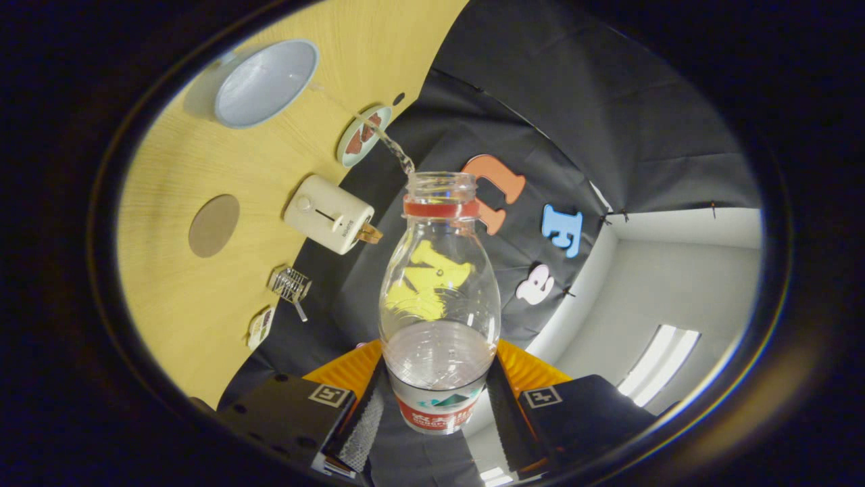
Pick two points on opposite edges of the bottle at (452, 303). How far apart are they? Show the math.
Physical size: about 5.5 cm
Edges: (379, 303), (499, 303)
Size in pixels = 499 - 379 = 120 px
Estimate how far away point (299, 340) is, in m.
0.75
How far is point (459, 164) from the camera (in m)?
0.80
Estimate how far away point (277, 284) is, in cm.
45.2
